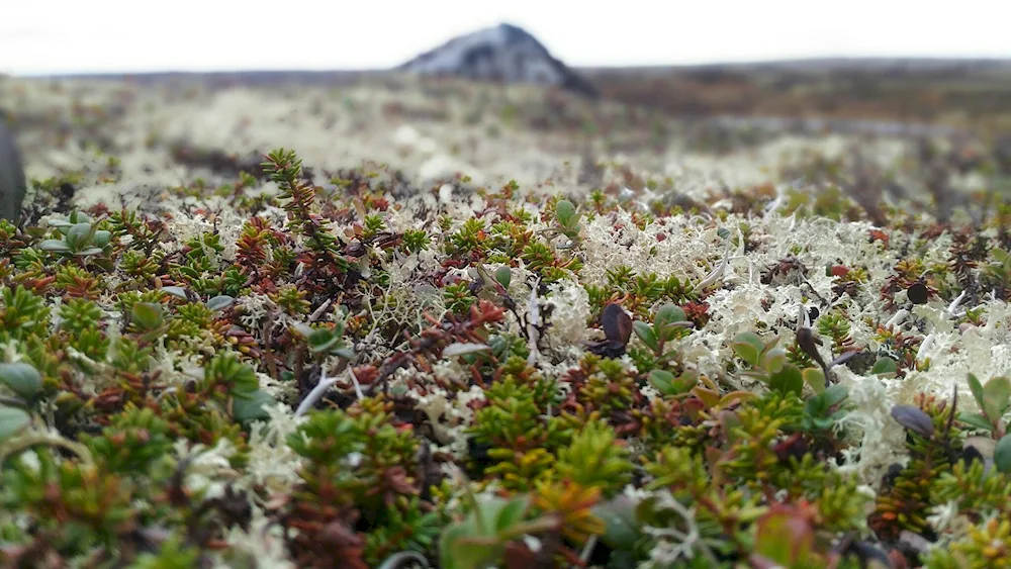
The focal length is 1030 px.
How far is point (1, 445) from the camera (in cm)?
154.1
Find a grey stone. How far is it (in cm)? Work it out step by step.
Pixel: (499, 60)
Opposite edges: (396, 68), (596, 90)
Apparent size = √((596 − 396)² + (90 − 68)²) = 201 px
True size ≈ 88.0 cm
Depth = focal length × true size / apparent size = 1030 × 88.0 / 201 = 450.9 cm
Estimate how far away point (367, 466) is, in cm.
155.2
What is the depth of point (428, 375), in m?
1.633
